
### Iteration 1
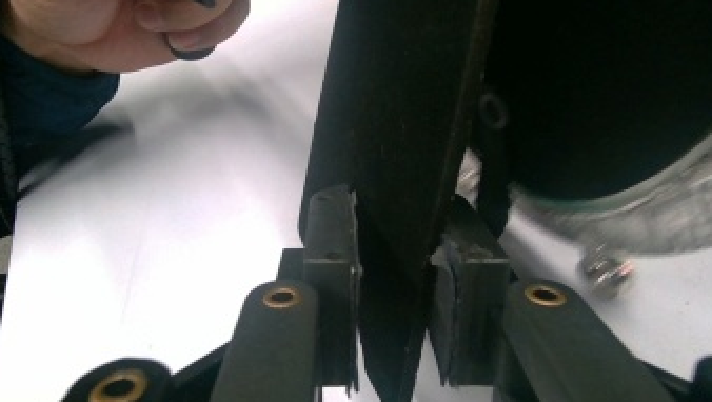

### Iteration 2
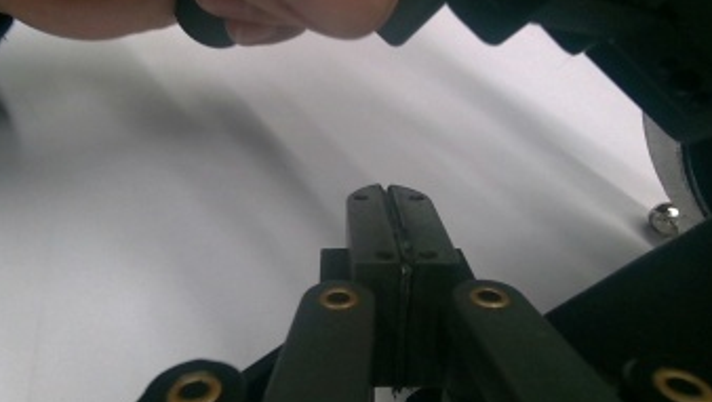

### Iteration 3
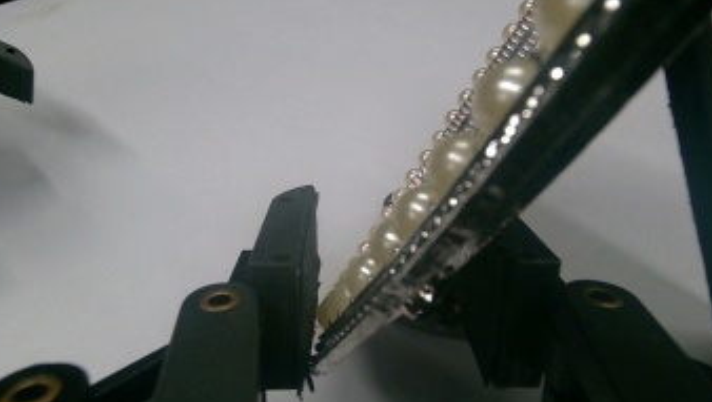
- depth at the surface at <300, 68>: 26.6 centimeters
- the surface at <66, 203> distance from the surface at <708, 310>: 24.7 centimeters
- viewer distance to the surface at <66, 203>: 19.6 centimeters
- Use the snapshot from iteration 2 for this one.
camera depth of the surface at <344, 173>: 16.3 centimeters
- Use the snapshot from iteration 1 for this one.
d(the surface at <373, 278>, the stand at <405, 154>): 2.7 centimeters
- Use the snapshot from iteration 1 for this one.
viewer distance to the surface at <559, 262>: 13.4 centimeters
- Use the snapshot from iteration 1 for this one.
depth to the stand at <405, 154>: 8.3 centimeters
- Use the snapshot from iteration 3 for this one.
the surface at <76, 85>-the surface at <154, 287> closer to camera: the surface at <154, 287>
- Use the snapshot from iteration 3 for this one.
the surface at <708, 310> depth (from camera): 14.9 centimeters
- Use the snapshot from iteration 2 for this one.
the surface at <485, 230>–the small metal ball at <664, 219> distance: 6.5 centimeters
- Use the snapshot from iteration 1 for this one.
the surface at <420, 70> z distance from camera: 7.8 centimeters
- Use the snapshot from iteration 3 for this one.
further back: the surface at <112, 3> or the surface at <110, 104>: the surface at <112, 3>
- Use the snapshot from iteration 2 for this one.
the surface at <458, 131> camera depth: 18.4 centimeters
